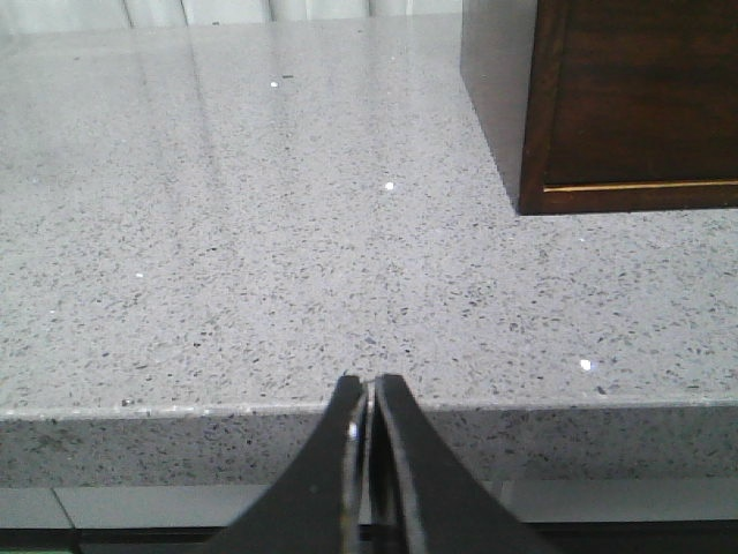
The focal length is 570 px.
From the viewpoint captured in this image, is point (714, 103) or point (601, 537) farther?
point (714, 103)

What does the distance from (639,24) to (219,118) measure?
1.003 feet

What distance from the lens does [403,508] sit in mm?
70

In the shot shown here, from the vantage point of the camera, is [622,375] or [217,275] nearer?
[622,375]

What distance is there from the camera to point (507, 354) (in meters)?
0.201

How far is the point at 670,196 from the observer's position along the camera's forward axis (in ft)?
0.876

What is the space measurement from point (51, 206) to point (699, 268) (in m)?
0.333

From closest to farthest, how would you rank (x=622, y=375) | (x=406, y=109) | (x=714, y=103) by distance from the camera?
(x=622, y=375)
(x=714, y=103)
(x=406, y=109)

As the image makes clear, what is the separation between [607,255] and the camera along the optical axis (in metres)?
0.245

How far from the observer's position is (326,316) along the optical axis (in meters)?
0.226

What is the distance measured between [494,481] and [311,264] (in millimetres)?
117

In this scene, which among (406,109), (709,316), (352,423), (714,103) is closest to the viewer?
(352,423)

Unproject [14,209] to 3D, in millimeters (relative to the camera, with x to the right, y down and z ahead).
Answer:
(-204, -25, 329)

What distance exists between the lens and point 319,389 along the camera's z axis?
195 mm

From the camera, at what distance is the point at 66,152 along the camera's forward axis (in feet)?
1.307

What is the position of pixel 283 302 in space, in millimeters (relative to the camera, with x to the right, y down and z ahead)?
(-36, 20, 236)

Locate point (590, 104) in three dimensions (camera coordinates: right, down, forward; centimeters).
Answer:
(9.5, -6.4, 24.5)

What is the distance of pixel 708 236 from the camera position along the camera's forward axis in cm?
25.1

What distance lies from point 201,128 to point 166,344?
242mm

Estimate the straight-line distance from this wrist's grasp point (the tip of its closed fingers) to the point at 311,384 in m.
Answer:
0.084

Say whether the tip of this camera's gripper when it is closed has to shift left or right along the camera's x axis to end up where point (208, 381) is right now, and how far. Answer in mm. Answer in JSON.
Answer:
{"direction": "left", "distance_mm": 57}

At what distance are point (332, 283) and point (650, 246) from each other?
0.455 ft

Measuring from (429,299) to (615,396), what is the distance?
77 mm

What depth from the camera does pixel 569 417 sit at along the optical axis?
18.3cm

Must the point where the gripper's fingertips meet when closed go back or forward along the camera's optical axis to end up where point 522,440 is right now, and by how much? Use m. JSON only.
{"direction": "forward", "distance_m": 0.073}

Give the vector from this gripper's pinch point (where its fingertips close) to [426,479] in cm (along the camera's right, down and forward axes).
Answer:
(0.8, -0.3, -4.0)
